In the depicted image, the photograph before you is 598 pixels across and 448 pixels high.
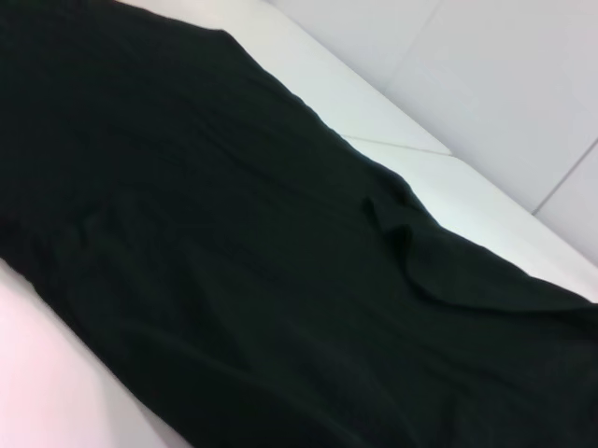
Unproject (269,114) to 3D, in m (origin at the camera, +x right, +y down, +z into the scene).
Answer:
(-0.026, -0.124, 0.627)

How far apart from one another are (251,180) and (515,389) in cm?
26.1

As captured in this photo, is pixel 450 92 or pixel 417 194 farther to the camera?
pixel 450 92

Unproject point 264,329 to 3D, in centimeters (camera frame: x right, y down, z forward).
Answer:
(-1.6, 5.9, 32.6)

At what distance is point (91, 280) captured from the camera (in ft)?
0.959

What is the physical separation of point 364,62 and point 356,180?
608 millimetres

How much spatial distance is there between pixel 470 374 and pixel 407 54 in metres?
0.812

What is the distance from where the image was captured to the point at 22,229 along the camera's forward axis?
0.300 metres

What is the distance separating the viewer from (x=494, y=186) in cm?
97.3

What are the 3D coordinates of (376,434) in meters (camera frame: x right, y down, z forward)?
(0.044, 0.110, 0.303)

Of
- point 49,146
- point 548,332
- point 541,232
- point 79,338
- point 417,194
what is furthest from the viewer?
point 541,232

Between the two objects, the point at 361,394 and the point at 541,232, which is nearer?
the point at 361,394

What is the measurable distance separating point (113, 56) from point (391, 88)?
0.671m

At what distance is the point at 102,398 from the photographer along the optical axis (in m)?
0.245

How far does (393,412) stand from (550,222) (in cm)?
72.5

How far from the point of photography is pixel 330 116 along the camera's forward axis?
2.614ft

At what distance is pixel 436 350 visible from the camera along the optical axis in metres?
0.405

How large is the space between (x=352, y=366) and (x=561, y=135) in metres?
0.745

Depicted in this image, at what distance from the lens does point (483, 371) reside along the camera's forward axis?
0.412 m

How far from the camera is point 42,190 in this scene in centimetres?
33.5

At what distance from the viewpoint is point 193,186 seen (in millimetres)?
429

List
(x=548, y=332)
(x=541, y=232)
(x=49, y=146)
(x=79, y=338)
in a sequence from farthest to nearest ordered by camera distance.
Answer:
(x=541, y=232)
(x=548, y=332)
(x=49, y=146)
(x=79, y=338)

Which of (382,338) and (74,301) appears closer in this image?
(74,301)
